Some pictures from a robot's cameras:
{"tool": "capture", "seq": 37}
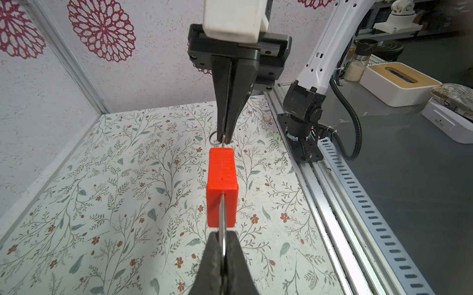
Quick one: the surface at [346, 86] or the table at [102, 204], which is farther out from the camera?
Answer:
The surface at [346, 86]
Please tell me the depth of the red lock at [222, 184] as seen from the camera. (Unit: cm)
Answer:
Around 10.4 cm
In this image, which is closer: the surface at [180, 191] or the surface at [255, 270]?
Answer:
The surface at [255, 270]
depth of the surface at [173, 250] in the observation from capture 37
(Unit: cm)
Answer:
Around 33.3 cm
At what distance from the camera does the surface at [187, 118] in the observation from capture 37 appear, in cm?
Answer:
Around 63.6 cm
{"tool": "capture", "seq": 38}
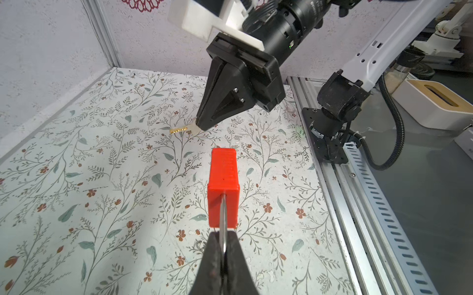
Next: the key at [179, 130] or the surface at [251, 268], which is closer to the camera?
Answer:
The surface at [251, 268]
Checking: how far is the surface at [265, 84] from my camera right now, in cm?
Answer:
Around 17.7 cm
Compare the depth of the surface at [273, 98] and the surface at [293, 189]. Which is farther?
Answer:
The surface at [293, 189]
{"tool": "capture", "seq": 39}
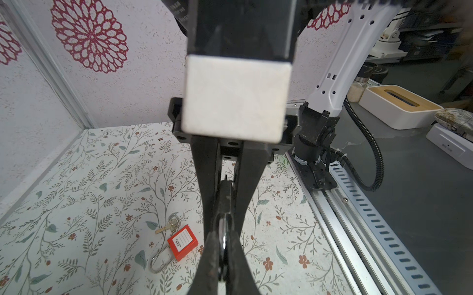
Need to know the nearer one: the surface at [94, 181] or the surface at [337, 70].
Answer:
The surface at [337, 70]
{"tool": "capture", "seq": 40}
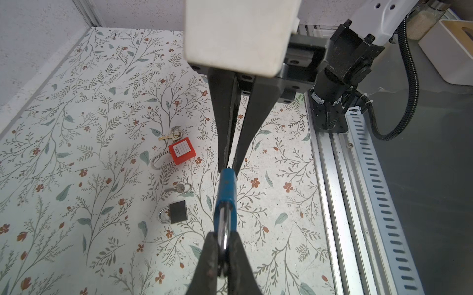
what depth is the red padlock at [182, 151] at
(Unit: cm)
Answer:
Around 33.6 cm
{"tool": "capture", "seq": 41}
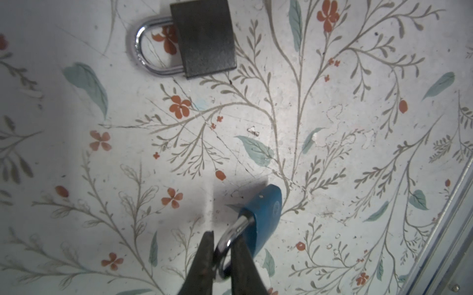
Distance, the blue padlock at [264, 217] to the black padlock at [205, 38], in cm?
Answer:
Around 9.8 cm
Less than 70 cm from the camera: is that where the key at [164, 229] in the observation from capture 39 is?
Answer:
Yes
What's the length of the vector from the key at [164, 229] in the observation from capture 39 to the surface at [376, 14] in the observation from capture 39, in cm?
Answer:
Around 52.7 cm
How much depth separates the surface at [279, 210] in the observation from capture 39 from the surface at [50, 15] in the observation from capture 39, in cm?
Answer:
Around 12.2 cm
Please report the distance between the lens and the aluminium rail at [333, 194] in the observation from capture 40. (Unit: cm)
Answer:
Around 31.2 cm
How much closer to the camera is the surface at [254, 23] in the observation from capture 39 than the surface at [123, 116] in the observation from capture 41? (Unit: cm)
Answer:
5.1 cm
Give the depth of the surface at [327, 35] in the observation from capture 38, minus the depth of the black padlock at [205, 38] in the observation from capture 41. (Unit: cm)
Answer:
49.9 cm
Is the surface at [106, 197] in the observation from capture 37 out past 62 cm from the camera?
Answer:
No
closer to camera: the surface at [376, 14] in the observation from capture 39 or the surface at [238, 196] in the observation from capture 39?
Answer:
The surface at [238, 196] in the observation from capture 39
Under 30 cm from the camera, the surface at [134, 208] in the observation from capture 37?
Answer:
No
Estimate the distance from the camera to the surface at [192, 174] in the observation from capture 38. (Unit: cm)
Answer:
Around 36.6 cm
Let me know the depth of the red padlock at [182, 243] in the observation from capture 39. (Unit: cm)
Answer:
Around 31.0 cm
